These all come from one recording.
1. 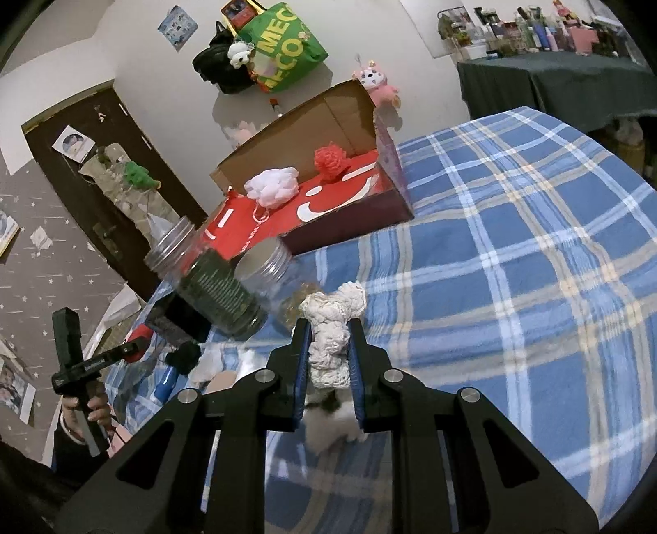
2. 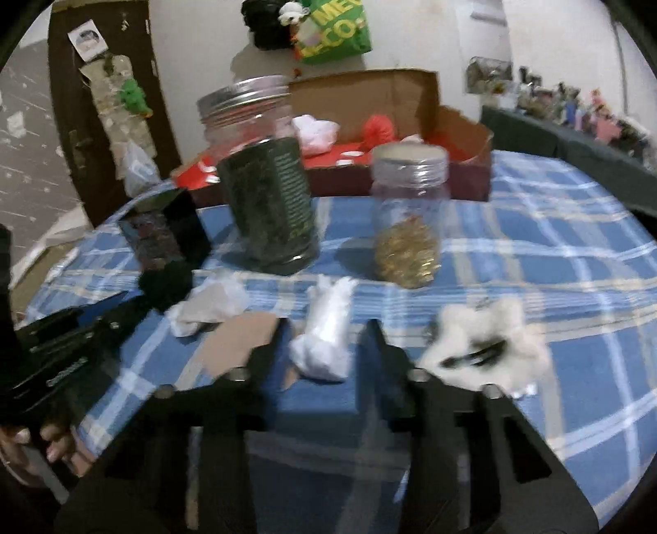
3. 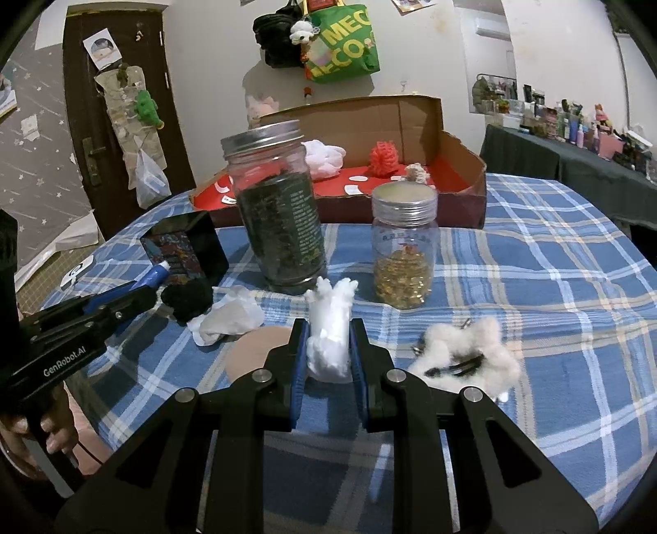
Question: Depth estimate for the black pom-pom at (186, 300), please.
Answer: ~17.8 cm.

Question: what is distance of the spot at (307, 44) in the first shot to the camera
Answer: ~75.7 cm.

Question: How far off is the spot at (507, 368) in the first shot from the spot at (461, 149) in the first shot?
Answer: ~28.7 cm.

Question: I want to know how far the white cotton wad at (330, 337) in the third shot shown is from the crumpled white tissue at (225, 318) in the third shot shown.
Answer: ~9.6 cm.

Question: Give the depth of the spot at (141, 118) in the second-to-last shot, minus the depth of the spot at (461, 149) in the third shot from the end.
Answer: 72.4 cm.

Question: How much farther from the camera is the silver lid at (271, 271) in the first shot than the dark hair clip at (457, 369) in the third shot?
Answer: 4.0 cm.

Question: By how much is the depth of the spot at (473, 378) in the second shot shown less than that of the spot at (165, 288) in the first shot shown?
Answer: 47.8 cm.

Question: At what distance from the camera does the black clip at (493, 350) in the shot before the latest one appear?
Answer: ~9.4 cm.

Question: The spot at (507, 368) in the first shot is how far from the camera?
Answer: ~9.8 cm.

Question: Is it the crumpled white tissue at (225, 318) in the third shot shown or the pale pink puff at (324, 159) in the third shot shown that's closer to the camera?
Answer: The crumpled white tissue.

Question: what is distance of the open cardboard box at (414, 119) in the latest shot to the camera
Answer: ~39.4 cm.

